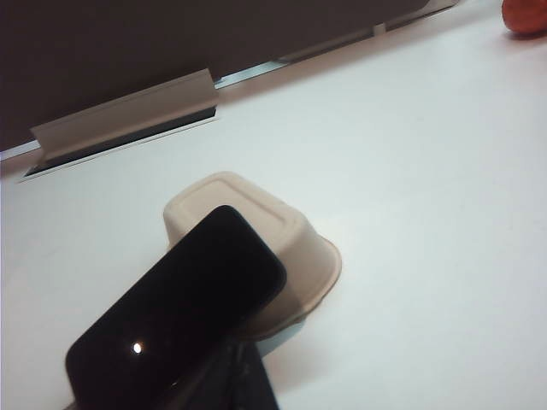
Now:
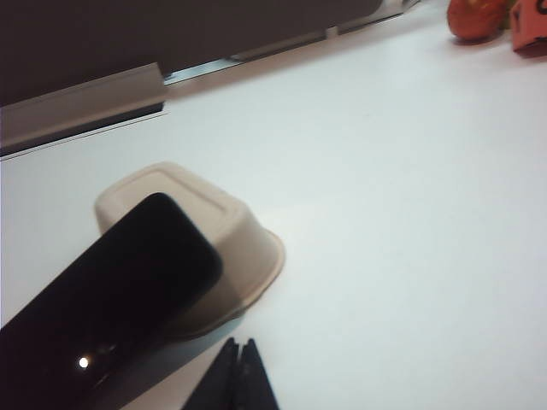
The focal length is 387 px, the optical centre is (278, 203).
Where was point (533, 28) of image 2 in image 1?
out of view
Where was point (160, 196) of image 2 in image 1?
[226, 209]
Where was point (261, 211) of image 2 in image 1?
[316, 218]
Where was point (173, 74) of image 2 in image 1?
[222, 78]
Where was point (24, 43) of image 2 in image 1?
[86, 54]
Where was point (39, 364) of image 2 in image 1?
[125, 361]
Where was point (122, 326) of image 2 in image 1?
[197, 330]
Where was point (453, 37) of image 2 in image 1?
[509, 31]
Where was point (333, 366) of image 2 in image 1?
[394, 373]
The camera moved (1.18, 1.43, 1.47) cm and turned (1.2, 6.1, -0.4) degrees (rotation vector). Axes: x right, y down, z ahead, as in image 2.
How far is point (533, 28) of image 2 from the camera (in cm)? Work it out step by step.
Same point in image 1: out of view, so can't triangulate
Depth ~ 45.7 cm
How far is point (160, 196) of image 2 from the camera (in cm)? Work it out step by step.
Same point in image 1: (226, 209)
Lens distortion: small
Without the rotation = (226, 209) rotated by (-1.2, -6.1, 0.4) degrees = (183, 217)
Parallax in x = 183 - 160 = 23 px
Pixels from centre = 183 - 278 = -95 px
Depth = (focal length * move right - pixels from centre * move ahead) / parallax = (387 * 1.18 - (-95) * 1.47) / 23 = (456.66 - (-139.65)) / 23 = 596.31 / 23 = 25.9 cm
